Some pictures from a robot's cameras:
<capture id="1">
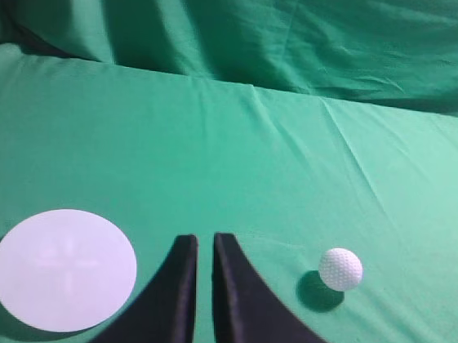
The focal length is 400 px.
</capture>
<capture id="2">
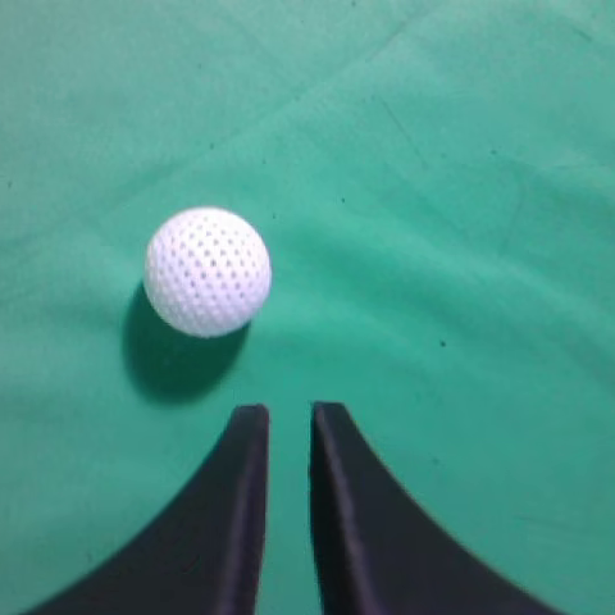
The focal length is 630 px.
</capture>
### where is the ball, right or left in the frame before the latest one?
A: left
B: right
B

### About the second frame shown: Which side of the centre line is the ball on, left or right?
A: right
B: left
B

